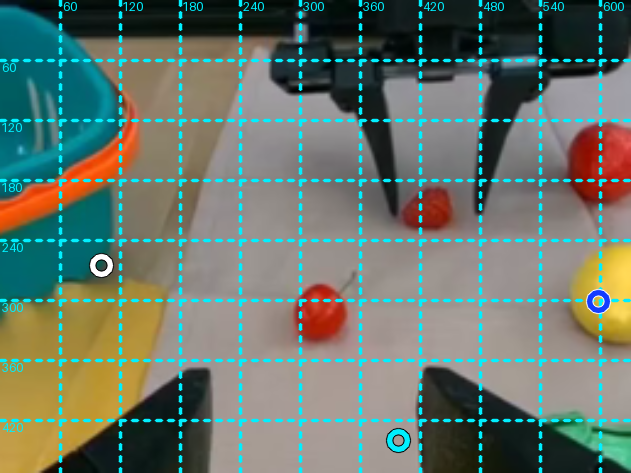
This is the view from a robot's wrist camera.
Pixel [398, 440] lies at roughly 270mm from the camera.
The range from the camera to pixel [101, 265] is 360mm.
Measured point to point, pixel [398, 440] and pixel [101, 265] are 188mm apart.
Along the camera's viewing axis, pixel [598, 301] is 305mm out.
